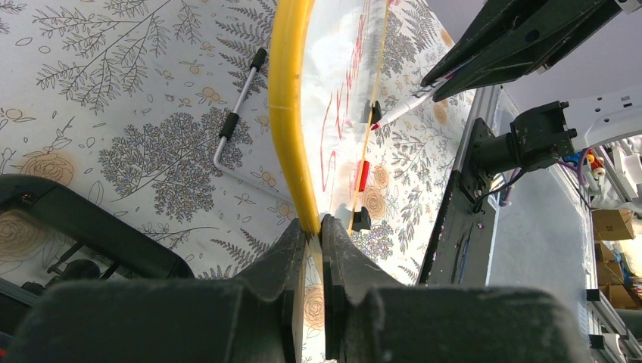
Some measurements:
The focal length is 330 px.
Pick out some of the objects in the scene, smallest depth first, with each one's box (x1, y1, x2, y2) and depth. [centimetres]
1. cardboard box: [592, 209, 635, 240], 110.0 cm
2. cardboard box: [597, 262, 624, 285], 164.6 cm

